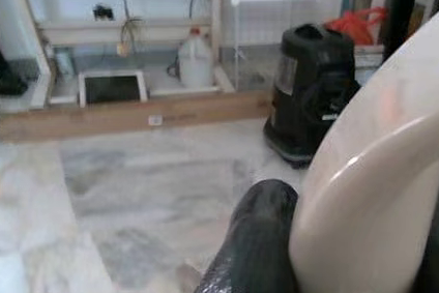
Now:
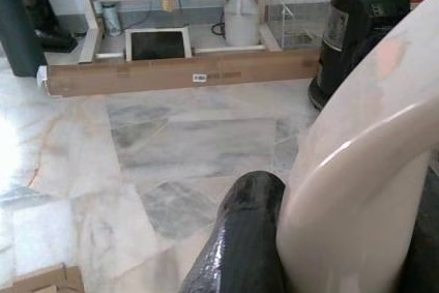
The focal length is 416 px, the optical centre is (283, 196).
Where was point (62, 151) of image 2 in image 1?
[13, 201]
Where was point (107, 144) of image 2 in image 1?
[60, 192]
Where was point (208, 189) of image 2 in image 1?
[166, 235]
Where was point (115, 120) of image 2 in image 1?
[69, 167]
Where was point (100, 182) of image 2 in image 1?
[54, 233]
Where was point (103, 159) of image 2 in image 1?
[56, 208]
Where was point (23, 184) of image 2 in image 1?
out of view
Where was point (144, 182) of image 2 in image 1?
[100, 230]
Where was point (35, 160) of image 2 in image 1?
out of view
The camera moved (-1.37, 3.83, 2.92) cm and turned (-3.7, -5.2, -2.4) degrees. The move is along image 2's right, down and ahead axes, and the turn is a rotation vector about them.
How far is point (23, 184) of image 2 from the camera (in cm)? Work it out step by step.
In image 1: out of view, so can't triangulate
Estimated depth ≈ 113.9 cm
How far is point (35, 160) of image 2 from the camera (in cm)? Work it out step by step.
In image 1: out of view, so can't triangulate
Estimated depth ≈ 121.7 cm
